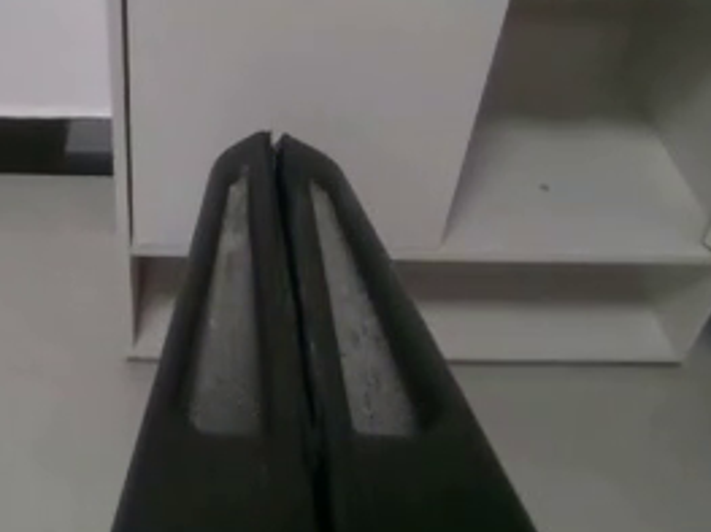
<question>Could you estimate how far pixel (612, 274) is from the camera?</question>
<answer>37.0 inches</answer>
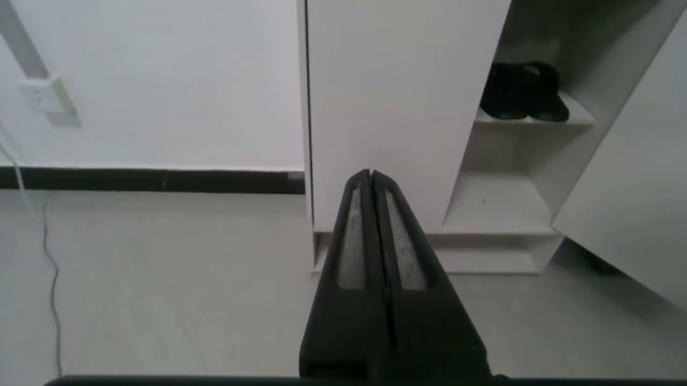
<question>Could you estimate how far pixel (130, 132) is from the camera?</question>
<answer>33.2 inches</answer>
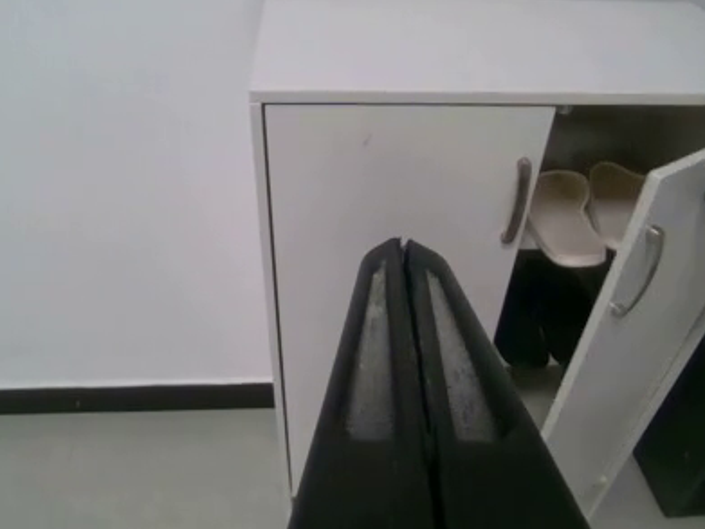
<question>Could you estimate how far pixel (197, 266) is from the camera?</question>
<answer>37.1 inches</answer>
